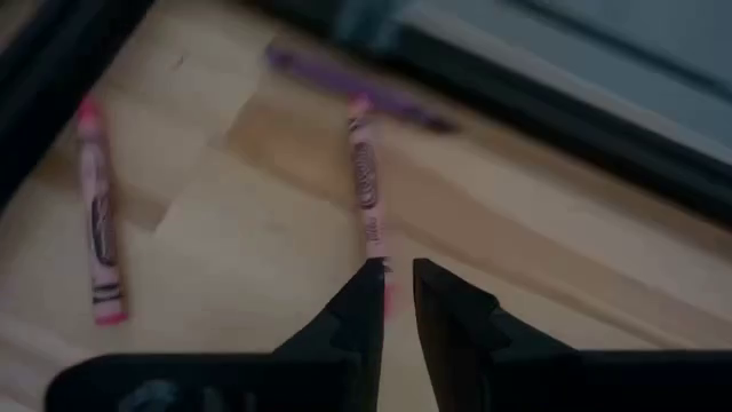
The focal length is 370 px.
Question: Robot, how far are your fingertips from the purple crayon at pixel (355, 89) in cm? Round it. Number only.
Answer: 9

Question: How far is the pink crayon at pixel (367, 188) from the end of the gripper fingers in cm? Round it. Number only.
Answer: 6

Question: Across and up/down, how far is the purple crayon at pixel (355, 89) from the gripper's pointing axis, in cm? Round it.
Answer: left by 2; up by 5

